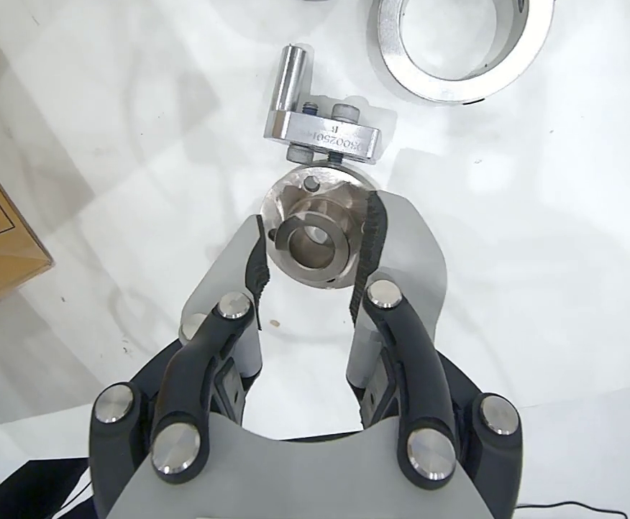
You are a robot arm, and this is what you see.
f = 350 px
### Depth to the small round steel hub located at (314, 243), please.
12.7 centimeters from the camera.

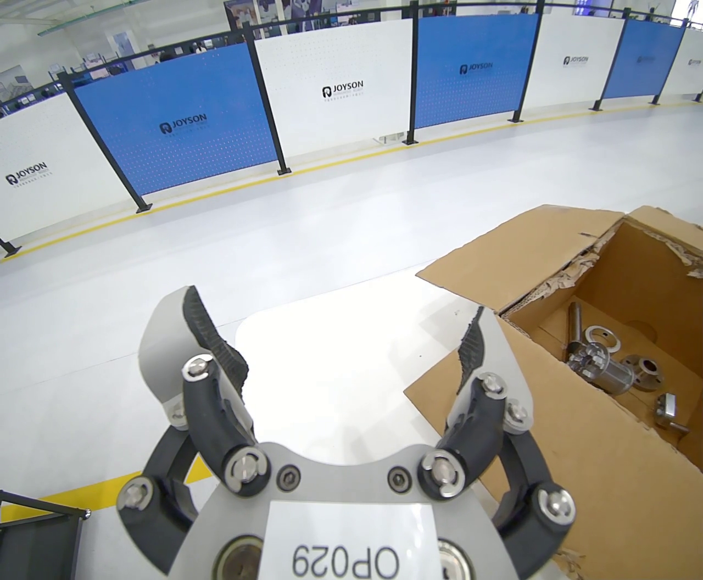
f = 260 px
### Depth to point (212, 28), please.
521.8 centimeters from the camera.

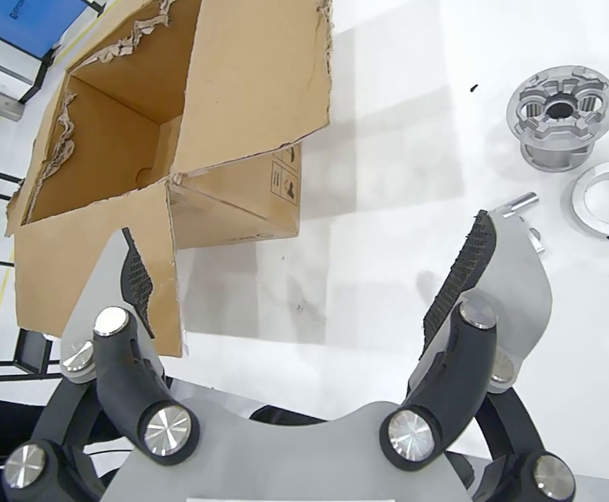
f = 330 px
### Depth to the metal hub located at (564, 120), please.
18.2 centimeters from the camera.

